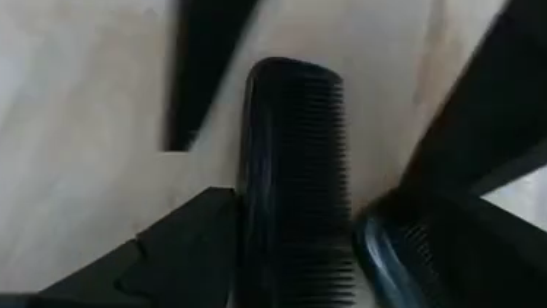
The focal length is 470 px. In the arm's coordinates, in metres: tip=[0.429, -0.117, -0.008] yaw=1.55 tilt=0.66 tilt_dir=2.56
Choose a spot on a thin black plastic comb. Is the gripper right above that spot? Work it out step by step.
Thin black plastic comb: pixel (296, 183)
Where the gripper would land: (329, 196)
Error right in the picture ≈ -0.011 m
Error up in the picture ≈ 0.003 m
Picture right, in the arm's axes = (cos(yaw), sin(yaw)) = (cos(1.55), sin(1.55)) = (0.021, 1.000)
Picture up, in the arm's axes = (-sin(yaw), cos(yaw)) = (-1.000, 0.021)
Move = error right · picture right + error up · picture up = -0.011 · (0.021, 1.000) + 0.003 · (-1.000, 0.021) = (-0.003, -0.011) m
Target = tip + move = (0.429, -0.117) + (-0.003, -0.011) = (0.426, -0.128) m
Distance to move = √((-0.003)² + (-0.011)²) = 0.011 m
Lined up (within 0.02 m)? 0.011 < 0.02, so yes
